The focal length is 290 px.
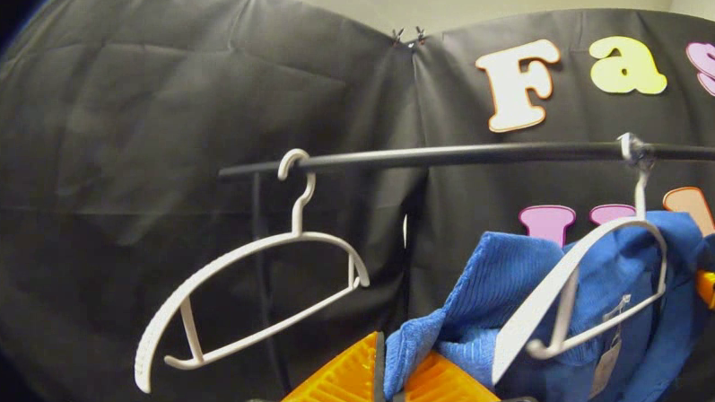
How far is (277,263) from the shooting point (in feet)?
1.82

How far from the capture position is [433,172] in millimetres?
883

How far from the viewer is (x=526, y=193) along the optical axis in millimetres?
649

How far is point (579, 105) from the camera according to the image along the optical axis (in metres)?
0.54

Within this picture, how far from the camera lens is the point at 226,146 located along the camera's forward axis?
48.4cm

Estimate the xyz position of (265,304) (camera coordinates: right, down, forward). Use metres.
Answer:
(-0.099, 0.121, 0.271)

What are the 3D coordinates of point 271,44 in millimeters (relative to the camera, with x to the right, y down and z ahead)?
(-218, -422, 573)

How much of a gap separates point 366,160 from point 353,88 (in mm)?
610

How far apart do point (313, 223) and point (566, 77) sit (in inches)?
31.80

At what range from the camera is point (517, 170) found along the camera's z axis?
0.68 m

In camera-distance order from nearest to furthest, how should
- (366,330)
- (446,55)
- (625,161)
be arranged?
(625,161), (366,330), (446,55)

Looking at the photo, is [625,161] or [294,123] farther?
[294,123]

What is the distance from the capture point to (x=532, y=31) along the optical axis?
2.108 feet

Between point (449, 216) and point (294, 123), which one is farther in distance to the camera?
point (449, 216)

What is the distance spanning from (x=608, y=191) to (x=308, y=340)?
2.663 ft

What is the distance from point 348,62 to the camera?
29.70 inches

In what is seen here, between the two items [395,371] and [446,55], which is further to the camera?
[446,55]

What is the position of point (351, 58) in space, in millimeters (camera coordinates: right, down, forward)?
(-30, -484, 768)

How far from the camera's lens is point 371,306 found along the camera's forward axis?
733 millimetres

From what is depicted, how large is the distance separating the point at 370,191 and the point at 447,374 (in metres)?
0.69

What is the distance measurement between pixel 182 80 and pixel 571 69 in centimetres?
94.4

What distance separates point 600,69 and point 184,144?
99.2 cm

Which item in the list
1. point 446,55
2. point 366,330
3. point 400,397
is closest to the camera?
point 400,397
